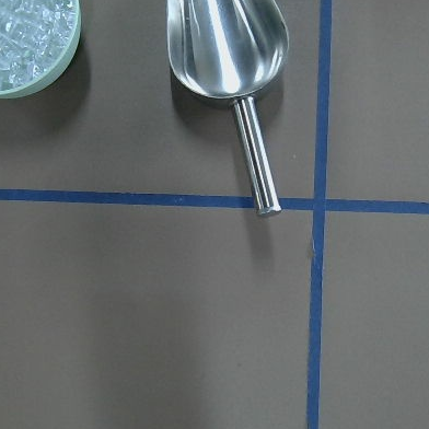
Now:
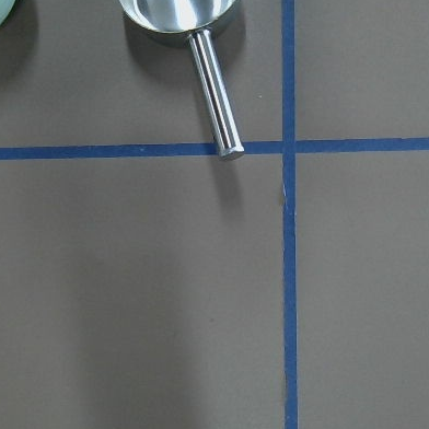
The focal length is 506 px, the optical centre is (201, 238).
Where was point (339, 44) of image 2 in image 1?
[370, 112]
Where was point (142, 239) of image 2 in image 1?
[177, 283]
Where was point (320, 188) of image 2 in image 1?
[347, 245]
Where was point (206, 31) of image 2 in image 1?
[250, 97]
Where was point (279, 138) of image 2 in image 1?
[310, 196]
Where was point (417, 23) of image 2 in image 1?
out of view
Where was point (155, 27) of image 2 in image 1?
[203, 91]
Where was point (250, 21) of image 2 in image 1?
[288, 86]
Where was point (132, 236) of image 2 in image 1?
[168, 281]
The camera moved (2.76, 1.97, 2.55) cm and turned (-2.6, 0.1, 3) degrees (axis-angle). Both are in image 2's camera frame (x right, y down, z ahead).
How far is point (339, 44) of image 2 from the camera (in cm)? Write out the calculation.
Match in image 1: (370, 112)
Lens distortion: small
Corrected for the turn = (370, 112) rotated by (2.6, -0.1, -3) degrees = (364, 79)
Shift in y = 79 - 44 = 35 px
Pixels from centre = 79 - 238 = -159 px
Depth = (focal length * move down - pixels from centre * move ahead) / shift = (506 * 1.97 - (-159) * 2.55) / 35 = (996.82 - (-405.45)) / 35 = 1402.27 / 35 = 40.1 cm
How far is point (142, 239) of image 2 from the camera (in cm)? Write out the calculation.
Match in image 1: (177, 283)
Lens distortion: small
Corrected for the turn = (177, 283) rotated by (2.6, -0.1, -3) degrees = (178, 261)
Shift in x = 178 - 142 = 36 px
Pixels from centre = 178 - 201 = -23 px
Depth = (focal length * move right - pixels from centre * move ahead) / shift = (506 * 2.76 - (-23) * 2.55) / 36 = (1396.56 - (-58.65)) / 36 = 1455.21 / 36 = 40.4 cm
